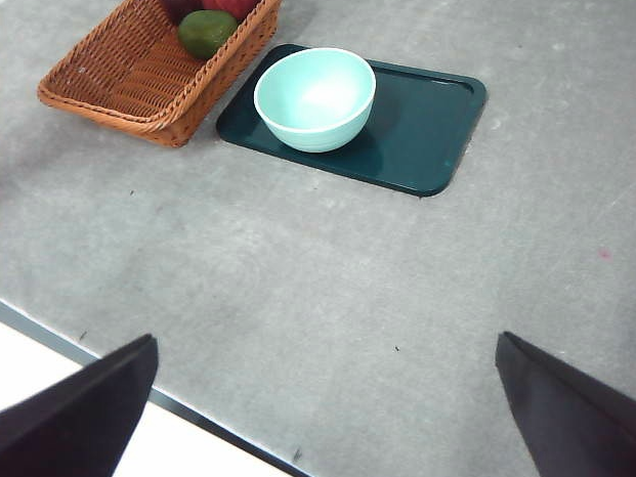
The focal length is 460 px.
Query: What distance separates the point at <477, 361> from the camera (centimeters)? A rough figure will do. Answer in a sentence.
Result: The range from the camera to the point at <477, 361> is 35 cm.
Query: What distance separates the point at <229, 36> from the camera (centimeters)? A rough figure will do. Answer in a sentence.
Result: The range from the camera to the point at <229, 36> is 54 cm.
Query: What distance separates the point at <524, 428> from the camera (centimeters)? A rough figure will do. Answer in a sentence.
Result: The range from the camera to the point at <524, 428> is 11 cm.
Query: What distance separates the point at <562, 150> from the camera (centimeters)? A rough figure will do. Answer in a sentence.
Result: The range from the camera to the point at <562, 150> is 44 cm.
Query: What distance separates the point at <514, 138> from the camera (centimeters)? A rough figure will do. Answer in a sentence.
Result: The range from the camera to the point at <514, 138> is 46 cm.
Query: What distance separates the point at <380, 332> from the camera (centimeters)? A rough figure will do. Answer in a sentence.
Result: The range from the camera to the point at <380, 332> is 37 cm.
